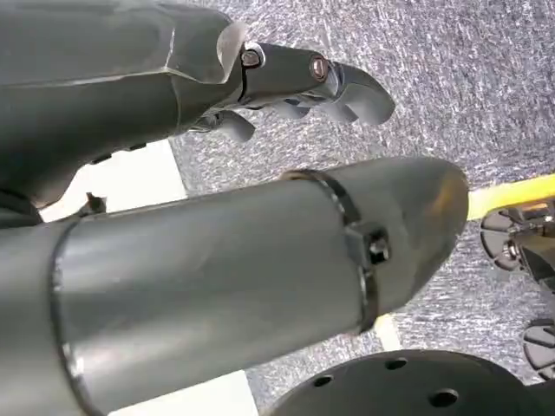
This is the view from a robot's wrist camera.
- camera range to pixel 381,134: 64 centimeters
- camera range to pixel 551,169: 48 centimeters
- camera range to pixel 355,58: 65 centimeters
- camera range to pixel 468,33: 52 centimeters
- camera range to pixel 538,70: 47 centimeters
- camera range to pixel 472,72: 53 centimeters
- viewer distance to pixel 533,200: 49 centimeters
